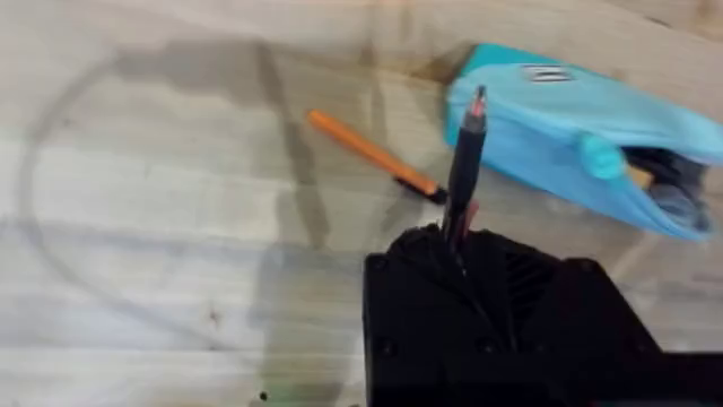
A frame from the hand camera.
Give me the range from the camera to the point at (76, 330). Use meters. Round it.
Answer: about 0.29 meters
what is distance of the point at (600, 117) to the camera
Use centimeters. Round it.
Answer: about 25 centimeters
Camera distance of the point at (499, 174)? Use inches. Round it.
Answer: about 14 inches
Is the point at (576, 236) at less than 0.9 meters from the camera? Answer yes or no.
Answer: yes
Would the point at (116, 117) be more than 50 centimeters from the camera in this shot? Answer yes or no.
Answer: no
